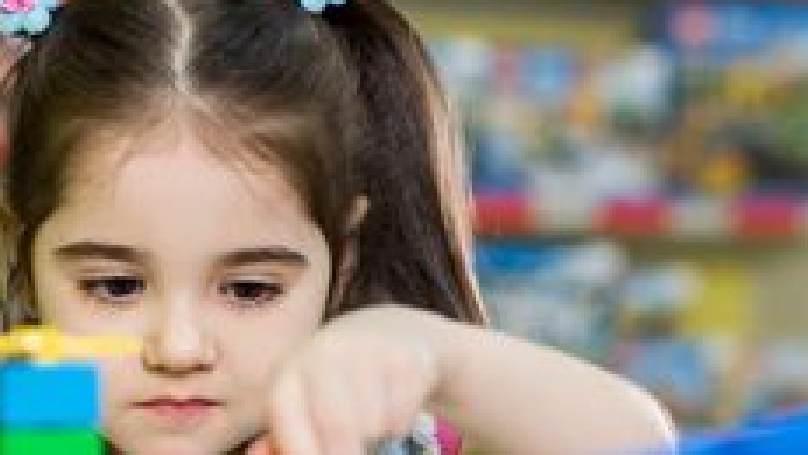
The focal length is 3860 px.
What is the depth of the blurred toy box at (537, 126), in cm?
334.9
